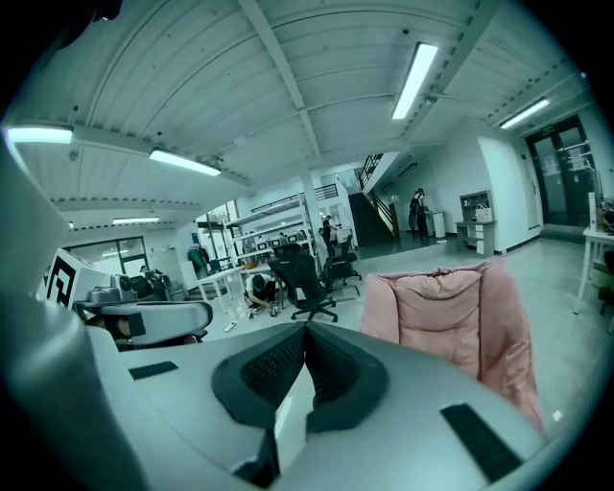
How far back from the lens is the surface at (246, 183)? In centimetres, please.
322.5 cm, roughly.
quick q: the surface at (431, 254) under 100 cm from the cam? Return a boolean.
False
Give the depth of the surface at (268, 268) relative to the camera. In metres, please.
Its depth is about 2.763 m.
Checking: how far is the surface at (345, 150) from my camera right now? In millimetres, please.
The surface at (345, 150) sits about 2796 mm away.
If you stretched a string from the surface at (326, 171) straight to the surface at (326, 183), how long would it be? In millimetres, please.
Roughly 467 mm in a straight line.
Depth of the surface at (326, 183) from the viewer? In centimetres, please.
The depth is 500.5 cm.
